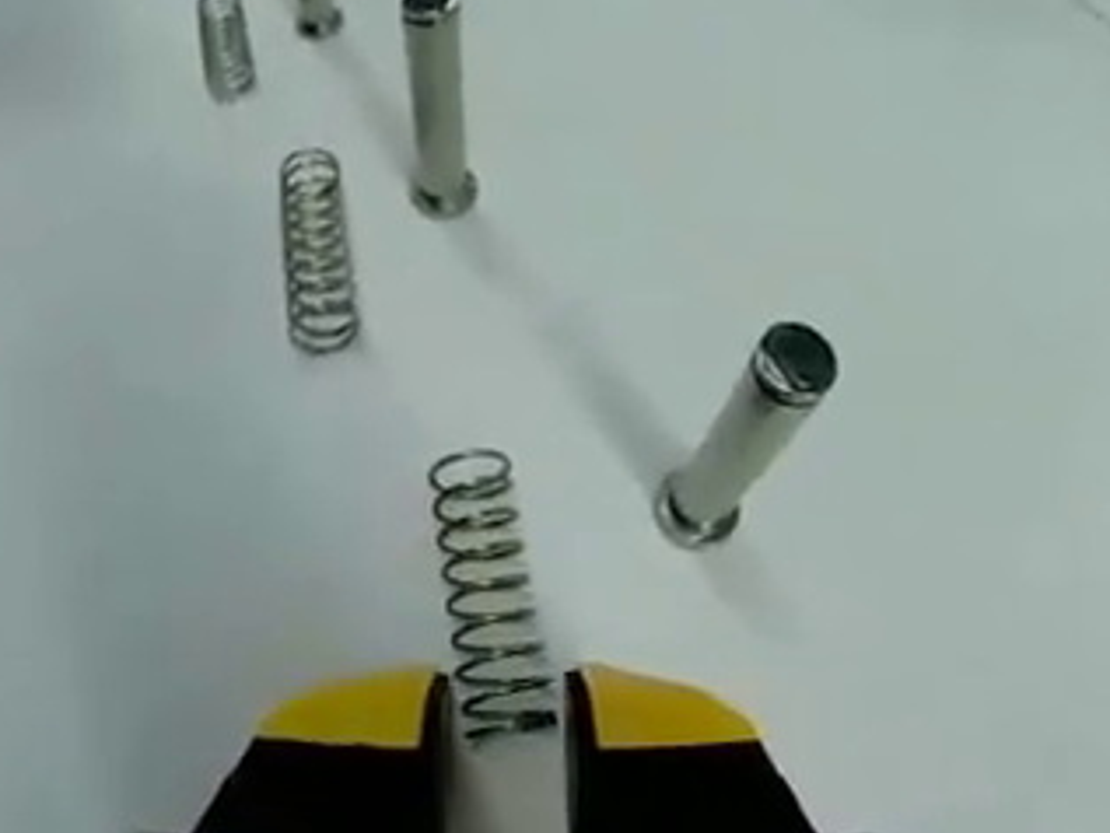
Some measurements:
Before I do anything, I need to know how wide the spring near (502, 677) is. Around 0.6 inches.
How far back from the lens is the spring near (502, 677)? Around 4.8 inches.
